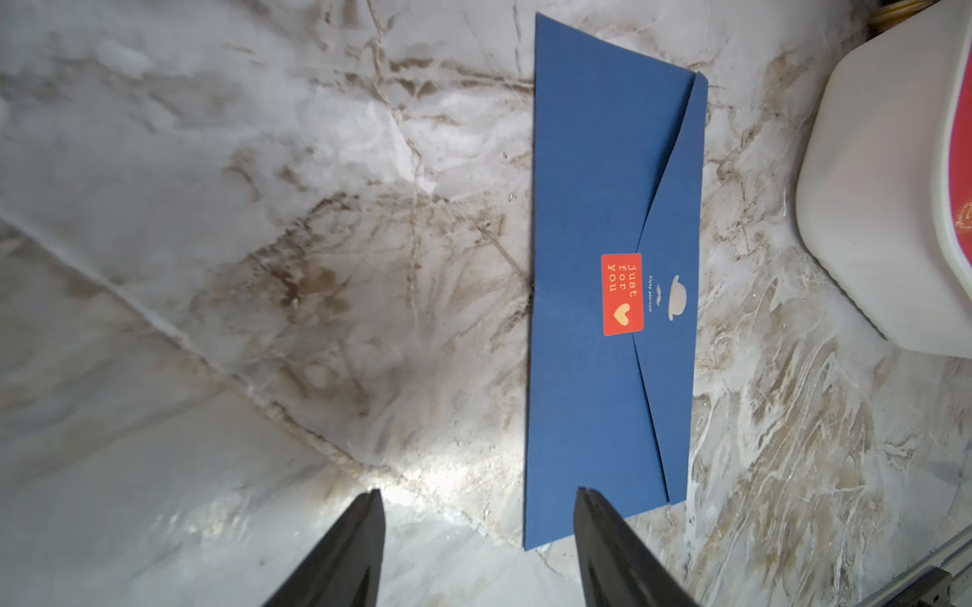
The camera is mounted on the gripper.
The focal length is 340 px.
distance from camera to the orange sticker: 17 cm.
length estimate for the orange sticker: 4 cm.
